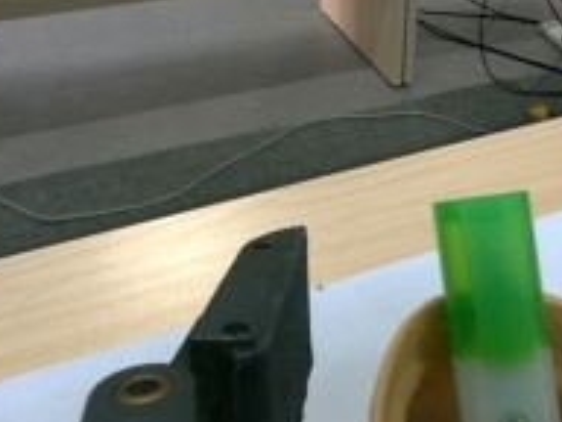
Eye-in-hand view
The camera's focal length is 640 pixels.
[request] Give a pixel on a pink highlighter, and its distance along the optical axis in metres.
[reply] Not in frame
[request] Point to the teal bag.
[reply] Not in view
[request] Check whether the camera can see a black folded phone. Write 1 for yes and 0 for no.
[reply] 0
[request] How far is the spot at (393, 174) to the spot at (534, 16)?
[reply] Roughly 1.969 meters
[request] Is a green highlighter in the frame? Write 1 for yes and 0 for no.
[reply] 1
